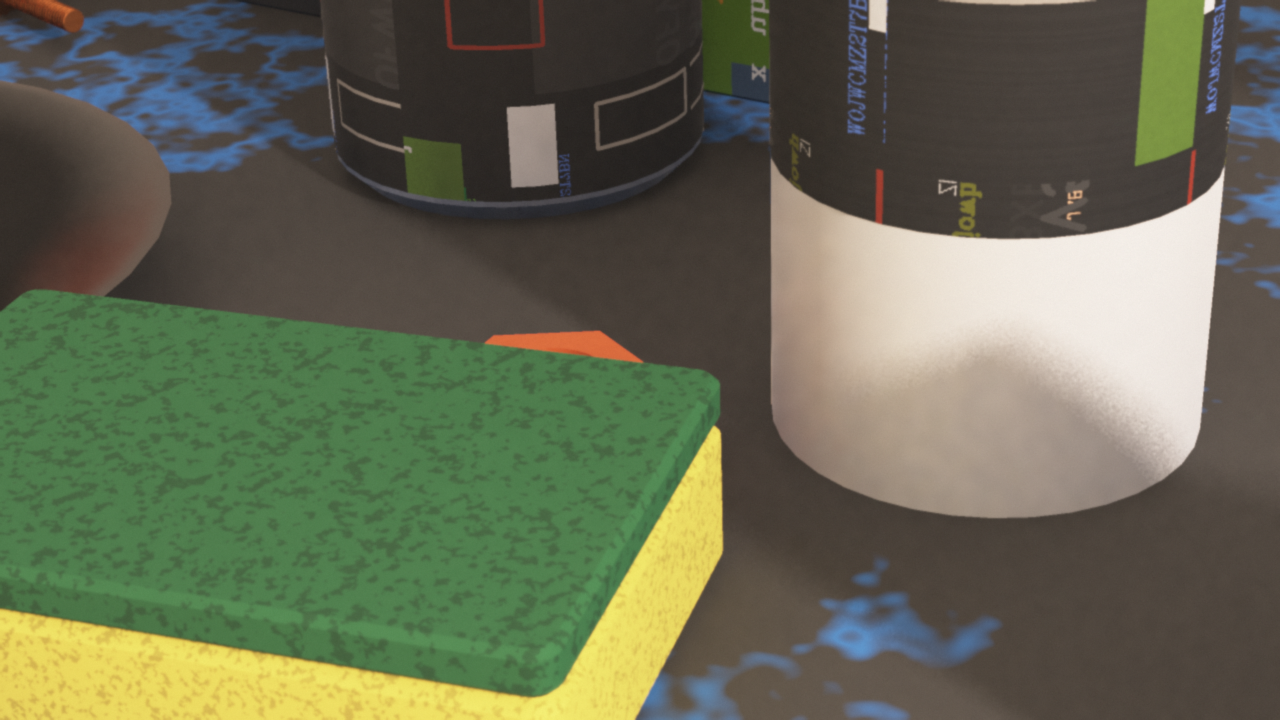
[request] Checking: how far is the spot at pixel (923, 375) from my camera right now (millimeters)? A rough figure will do.
[reply] It's 292 millimetres away.
[request] Measure how far the spot at pixel (976, 114) and the spot at pixel (34, 310) are from each other. Give it in millimeters. A rough figure will do.
[reply] The distance is about 125 millimetres.
[request] does the spot at pixel (446, 591) exceed 400 millimetres in distance from the camera
Reply YES or NO.
[reply] NO
[request] Distance between the spot at pixel (563, 454) and the spot at pixel (446, 591) please
Give it in millimeters. A rough figure will do.
[reply] roughly 30 millimetres
[request] Does the gap between the lens and the spot at pixel (563, 454) exceed 530 millimetres? Reply YES or NO.
[reply] NO
[request] depth of the spot at pixel (976, 114)
Give it in millimeters. A rough figure will do.
[reply] It's roughly 274 millimetres from the lens.
[request] From the camera, how far is the spot at pixel (34, 310) (millimeters)? A rough figure will do.
[reply] Roughly 301 millimetres.
[request] Judging from the image, how far is the spot at pixel (923, 375) from the spot at pixel (836, 63) (millimeters)? A rough figure will do.
[reply] approx 42 millimetres
